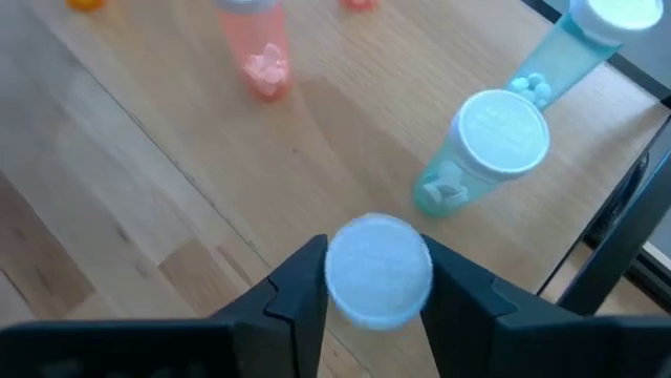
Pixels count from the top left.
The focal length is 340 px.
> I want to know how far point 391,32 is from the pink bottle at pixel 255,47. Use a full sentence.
The estimated distance from the pink bottle at pixel 255,47 to point 391,32 is 79 mm.
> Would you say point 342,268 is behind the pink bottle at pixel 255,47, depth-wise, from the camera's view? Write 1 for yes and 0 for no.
0
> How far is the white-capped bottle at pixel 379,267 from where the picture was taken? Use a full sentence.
The white-capped bottle at pixel 379,267 has a depth from the camera of 80 mm.
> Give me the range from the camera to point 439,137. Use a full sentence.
Looking through the camera, point 439,137 is about 163 mm away.
